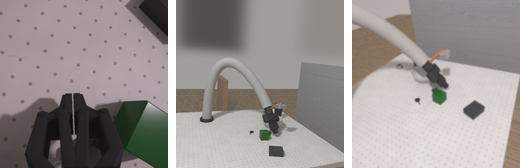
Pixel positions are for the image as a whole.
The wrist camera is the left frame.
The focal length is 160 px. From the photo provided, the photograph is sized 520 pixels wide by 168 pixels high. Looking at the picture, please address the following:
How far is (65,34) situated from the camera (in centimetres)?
17.7

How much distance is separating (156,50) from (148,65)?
23 mm

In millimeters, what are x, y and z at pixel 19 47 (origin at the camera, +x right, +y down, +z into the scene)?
(-70, -39, 165)

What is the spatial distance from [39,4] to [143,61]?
0.141m

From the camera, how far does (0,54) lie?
16.0 centimetres

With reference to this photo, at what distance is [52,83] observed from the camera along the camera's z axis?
0.167m

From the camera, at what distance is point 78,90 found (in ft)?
0.564

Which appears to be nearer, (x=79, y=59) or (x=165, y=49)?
(x=79, y=59)

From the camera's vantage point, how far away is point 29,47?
0.548 feet

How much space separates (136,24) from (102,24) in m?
0.044

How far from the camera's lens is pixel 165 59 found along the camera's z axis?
20.0cm

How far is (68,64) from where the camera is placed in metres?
0.174

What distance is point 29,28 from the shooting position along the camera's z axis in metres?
0.170

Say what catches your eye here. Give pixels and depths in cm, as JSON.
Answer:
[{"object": "block", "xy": [150, 133], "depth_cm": 13.3}]

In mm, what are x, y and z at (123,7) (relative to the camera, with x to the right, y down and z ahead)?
(49, -96, 198)

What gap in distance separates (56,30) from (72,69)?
0.049m
